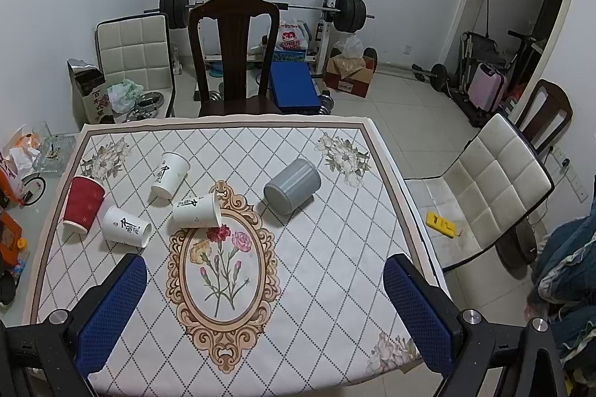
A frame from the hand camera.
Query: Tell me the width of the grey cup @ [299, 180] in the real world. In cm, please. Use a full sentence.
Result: Measured across, the grey cup @ [299, 180] comes to 7.7 centimetres.
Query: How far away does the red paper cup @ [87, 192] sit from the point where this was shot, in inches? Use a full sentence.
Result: The red paper cup @ [87, 192] lies at roughly 20.8 inches from the camera.
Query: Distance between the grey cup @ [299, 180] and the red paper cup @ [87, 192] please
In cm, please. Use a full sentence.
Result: Measured in 3D, the distance from the grey cup @ [299, 180] to the red paper cup @ [87, 192] is 45.9 centimetres.
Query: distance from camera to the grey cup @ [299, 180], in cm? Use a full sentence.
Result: The estimated depth of the grey cup @ [299, 180] from the camera is 57.1 centimetres.
